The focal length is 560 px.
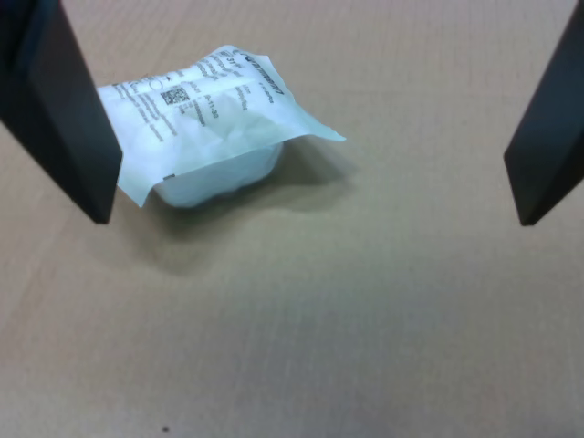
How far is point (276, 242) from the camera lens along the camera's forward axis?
0.649ft

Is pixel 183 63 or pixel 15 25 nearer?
pixel 15 25

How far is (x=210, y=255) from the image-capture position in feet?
0.643

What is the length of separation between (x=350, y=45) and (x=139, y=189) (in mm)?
143

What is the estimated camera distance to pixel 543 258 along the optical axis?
0.608ft

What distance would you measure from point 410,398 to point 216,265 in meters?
0.077

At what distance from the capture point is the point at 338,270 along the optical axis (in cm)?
18.8

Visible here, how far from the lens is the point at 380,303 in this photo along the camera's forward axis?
0.586ft

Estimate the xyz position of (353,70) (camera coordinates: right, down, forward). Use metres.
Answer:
(0.027, -0.068, 0.261)

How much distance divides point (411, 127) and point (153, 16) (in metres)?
0.160

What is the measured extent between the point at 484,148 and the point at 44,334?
0.171 meters

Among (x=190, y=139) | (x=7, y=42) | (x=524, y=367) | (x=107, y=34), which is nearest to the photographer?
(x=7, y=42)

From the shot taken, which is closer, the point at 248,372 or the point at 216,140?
the point at 248,372

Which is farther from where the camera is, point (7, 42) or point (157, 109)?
point (157, 109)

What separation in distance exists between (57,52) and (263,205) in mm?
122

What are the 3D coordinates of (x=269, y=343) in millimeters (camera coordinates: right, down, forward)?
(-8, 38, 172)

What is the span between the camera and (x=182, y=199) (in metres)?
0.199

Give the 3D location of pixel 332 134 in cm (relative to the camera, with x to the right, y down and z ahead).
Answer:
(1.4, -3.0, 20.4)

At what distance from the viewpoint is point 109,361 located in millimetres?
172

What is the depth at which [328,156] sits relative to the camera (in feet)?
0.737

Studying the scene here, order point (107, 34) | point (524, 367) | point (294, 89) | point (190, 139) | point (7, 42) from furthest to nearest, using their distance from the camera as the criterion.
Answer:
point (107, 34) > point (294, 89) > point (190, 139) > point (524, 367) > point (7, 42)

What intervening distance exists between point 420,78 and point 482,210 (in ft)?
0.262

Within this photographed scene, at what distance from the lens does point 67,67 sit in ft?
0.320
